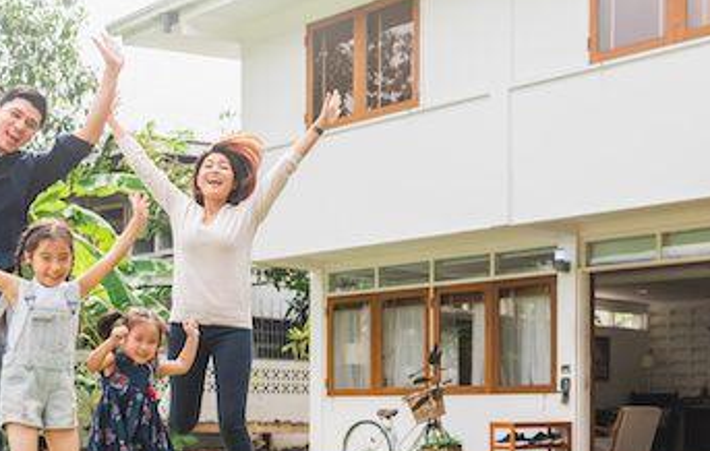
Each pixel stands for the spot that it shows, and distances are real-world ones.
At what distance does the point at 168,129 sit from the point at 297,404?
6194 millimetres

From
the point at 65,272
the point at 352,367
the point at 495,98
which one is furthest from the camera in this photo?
the point at 352,367

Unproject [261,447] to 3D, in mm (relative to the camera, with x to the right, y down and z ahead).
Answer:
(-1551, 3711, 23760)

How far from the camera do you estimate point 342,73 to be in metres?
16.3

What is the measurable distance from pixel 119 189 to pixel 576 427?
19.9 feet

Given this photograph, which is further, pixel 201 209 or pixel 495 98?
pixel 495 98

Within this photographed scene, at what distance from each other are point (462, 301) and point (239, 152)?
943 cm

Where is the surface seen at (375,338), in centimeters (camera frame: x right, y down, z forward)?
(25, 135, 1697)

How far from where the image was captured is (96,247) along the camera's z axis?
51.9 ft

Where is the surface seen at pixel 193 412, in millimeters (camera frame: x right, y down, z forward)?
(-740, 860, 6549)

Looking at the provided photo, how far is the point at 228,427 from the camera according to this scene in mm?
6418

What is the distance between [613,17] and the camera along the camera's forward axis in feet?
42.9

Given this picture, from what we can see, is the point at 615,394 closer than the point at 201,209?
No

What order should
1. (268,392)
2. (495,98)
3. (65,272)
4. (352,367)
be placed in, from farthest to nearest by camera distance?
(268,392)
(352,367)
(495,98)
(65,272)

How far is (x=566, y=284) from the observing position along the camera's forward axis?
1452 centimetres

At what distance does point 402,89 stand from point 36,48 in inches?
172

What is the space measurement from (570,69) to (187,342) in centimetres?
788

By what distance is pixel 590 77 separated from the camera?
513 inches

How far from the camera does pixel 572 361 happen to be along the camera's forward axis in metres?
14.4

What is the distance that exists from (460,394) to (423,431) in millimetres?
610

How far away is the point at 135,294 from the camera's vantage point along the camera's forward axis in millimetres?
17543

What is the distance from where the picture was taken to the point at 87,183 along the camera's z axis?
17168 mm

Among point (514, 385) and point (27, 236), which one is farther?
point (514, 385)
